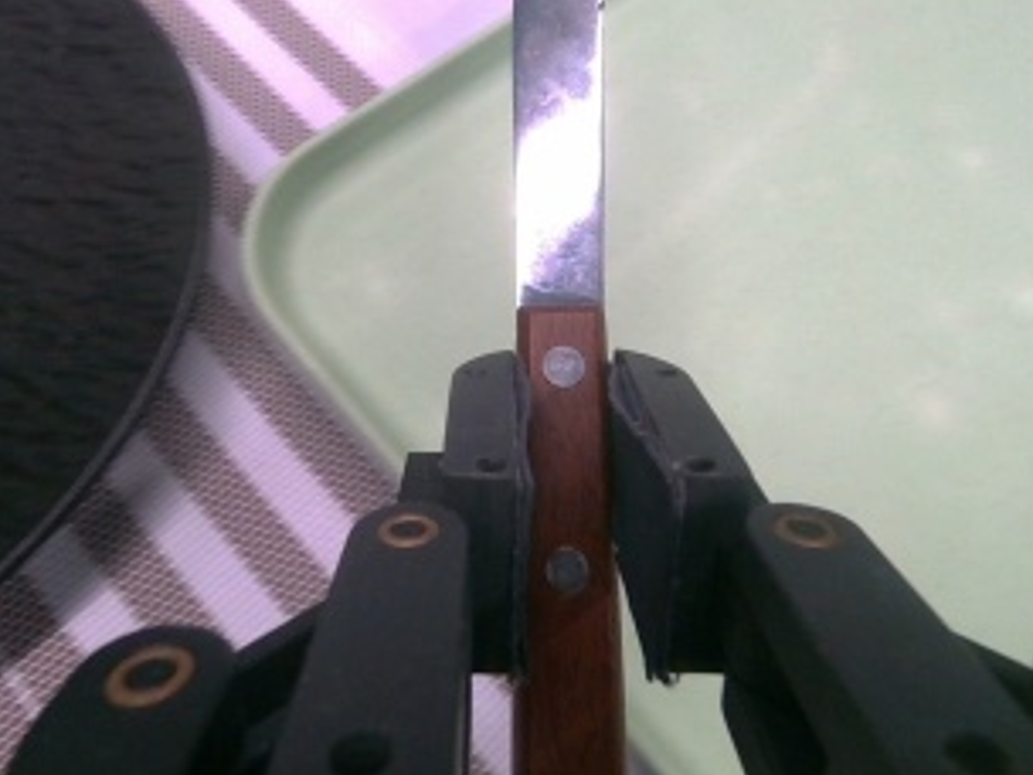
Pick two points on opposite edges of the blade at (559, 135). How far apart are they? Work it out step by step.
True size ≈ 1.1 cm
Endpoints: (518, 135), (599, 135)
Apparent size = 599 - 518 = 81 px
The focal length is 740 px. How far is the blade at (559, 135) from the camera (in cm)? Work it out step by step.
Distance = focal length * true size / apparent size = 740 * 1.1 / 81 = 10.0 cm
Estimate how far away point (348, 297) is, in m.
0.176
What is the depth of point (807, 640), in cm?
5.6
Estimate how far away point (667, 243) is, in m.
0.187
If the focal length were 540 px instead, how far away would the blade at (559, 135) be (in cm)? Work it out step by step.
Distance = focal length * true size / apparent size = 540 * 1.1 / 81 = 7.3 cm
